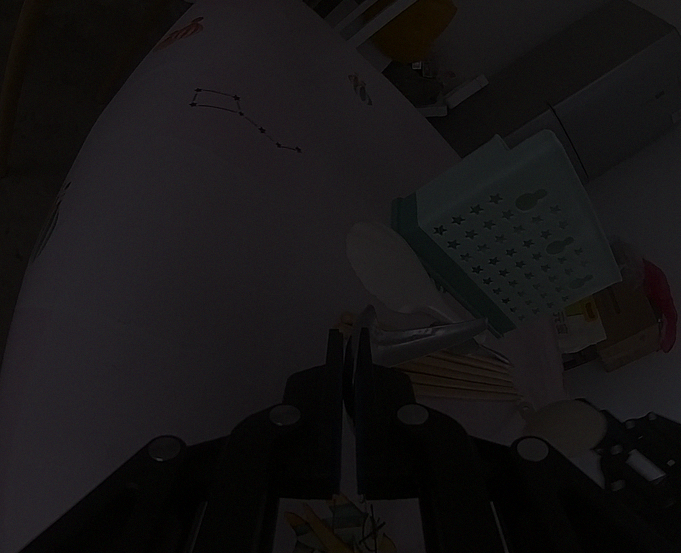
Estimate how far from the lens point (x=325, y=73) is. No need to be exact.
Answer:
The depth of point (x=325, y=73) is 334mm.
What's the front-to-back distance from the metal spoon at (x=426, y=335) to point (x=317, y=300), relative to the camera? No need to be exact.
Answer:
Taking the metal spoon at (x=426, y=335) as the reference, point (x=317, y=300) is farther away by 59mm.
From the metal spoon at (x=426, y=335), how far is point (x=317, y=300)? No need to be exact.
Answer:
The real-world distance between the metal spoon at (x=426, y=335) and point (x=317, y=300) is approximately 74mm.
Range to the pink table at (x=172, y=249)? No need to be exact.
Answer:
Along the camera's viewing axis, the pink table at (x=172, y=249) is 145mm out.
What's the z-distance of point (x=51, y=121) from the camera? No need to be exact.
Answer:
Point (x=51, y=121) is at a depth of 539mm.
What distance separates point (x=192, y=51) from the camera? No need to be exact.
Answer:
The distance between the lens and point (x=192, y=51) is 217mm.
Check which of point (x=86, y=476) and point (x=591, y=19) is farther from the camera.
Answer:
Comparing how far point (x=86, y=476) and point (x=591, y=19) are from the camera, the farther is point (x=591, y=19).
